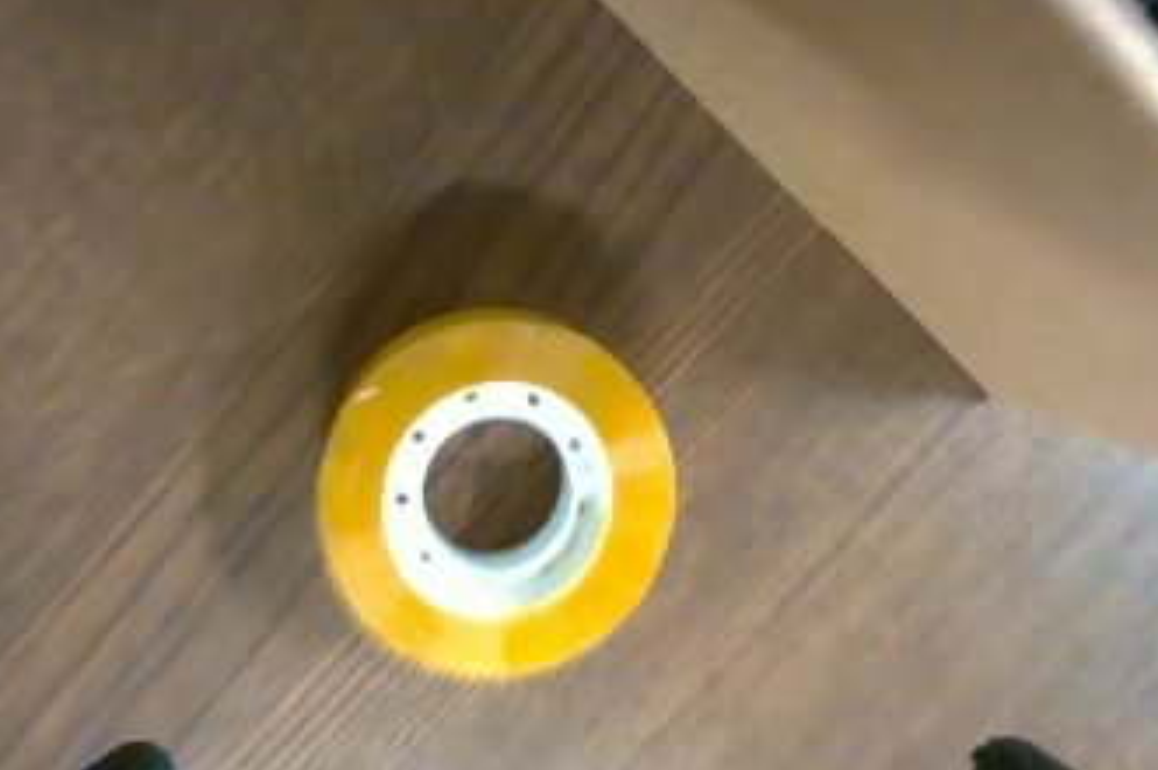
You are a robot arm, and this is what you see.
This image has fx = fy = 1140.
the tape roll width (real) (cm) ... 5.4
sensor-to-tape roll distance (cm) ... 17.6
